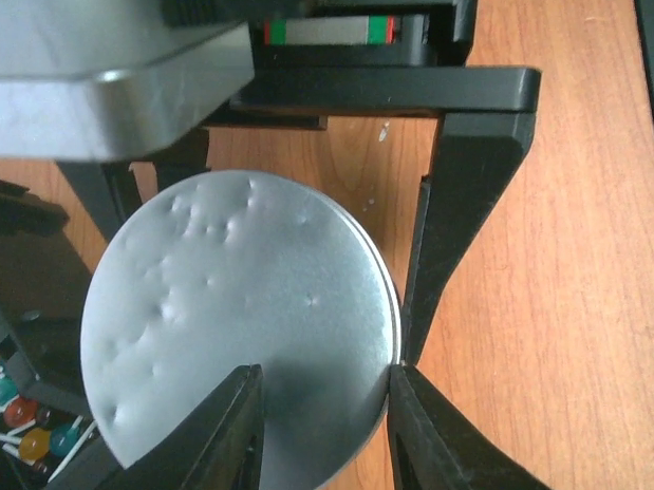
Of the two, the surface at (390, 469) and the surface at (309, 101), which is closest to the camera? Tell me briefly. -> the surface at (309, 101)
Which of the surface at (373, 389) and the surface at (585, 313) is the camera farther from? Tell me briefly. -> The more distant is the surface at (585, 313).
Do you think the surface at (73, 252) or the surface at (599, 174) is closer to the camera? Tell me briefly. -> The surface at (599, 174) is nearer the lens.
I'd like the distance from the camera to the surface at (411, 114). Tell me briefly. -> Maybe 0.097 meters.
Between the surface at (309, 101) and the surface at (73, 252), how far is it? Tell me briefly. -> Roughly 0.196 meters.
